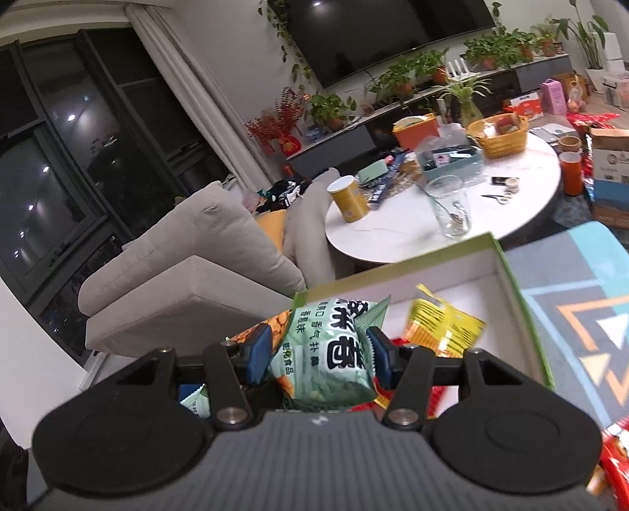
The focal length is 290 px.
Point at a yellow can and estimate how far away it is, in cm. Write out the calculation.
Position in the image: (349, 198)
Edges: (338, 179), (359, 220)
Apparent size = sqrt((359 - 338)^2 + (220 - 179)^2) = 46 px
Physical size ≈ 13.1 cm
Depth = focal length * physical size / apparent size = 290 * 13.1 / 46 = 82.6 cm
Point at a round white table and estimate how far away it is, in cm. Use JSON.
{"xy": [393, 234], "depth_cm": 68.1}
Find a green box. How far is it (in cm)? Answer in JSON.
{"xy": [518, 300], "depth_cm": 22.1}
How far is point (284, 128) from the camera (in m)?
2.130
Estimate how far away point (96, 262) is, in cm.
103.4
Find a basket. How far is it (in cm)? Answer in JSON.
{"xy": [499, 133], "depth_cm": 64.2}
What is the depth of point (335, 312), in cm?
13.6
